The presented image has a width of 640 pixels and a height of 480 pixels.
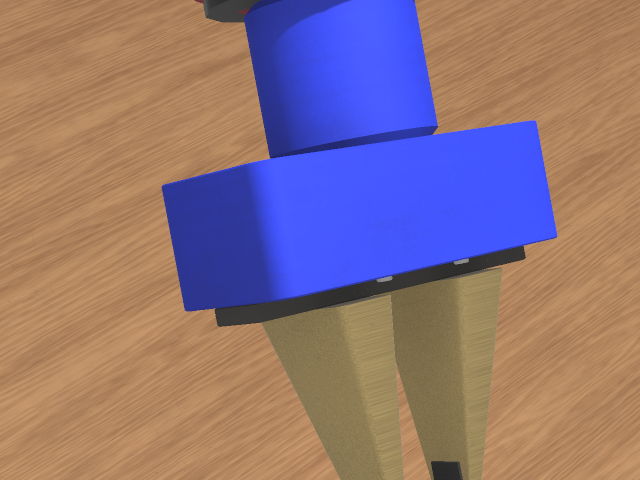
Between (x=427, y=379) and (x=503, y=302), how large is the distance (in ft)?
4.373

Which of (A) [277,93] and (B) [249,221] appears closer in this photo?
(B) [249,221]

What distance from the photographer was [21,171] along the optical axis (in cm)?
175.3

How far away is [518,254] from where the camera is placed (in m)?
0.488

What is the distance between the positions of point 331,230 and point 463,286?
0.063m

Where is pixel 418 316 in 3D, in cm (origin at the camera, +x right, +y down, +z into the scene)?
(3.3, 2.6, 47.0)

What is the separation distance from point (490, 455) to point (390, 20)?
1256 mm

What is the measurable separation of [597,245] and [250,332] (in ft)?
1.688

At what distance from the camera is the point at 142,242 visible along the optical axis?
1.724 m

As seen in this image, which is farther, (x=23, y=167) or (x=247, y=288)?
(x=23, y=167)

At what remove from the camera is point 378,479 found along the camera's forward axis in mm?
440

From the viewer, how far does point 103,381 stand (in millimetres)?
1588

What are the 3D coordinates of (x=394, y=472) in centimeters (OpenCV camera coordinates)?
(2.3, 7.3, 44.0)

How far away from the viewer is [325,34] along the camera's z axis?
0.432 meters

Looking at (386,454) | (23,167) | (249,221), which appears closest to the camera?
(249,221)

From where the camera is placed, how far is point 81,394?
1571 millimetres

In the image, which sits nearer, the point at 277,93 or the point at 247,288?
the point at 247,288

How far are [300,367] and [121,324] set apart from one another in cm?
121.7

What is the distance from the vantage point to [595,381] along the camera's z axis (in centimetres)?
174.2

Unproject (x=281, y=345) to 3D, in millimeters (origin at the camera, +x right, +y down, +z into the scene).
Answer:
(-12, 34, 450)

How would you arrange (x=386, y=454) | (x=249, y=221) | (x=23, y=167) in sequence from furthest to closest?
(x=23, y=167) > (x=386, y=454) > (x=249, y=221)

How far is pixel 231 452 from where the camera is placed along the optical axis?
1.566 metres

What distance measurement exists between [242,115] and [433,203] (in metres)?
1.472
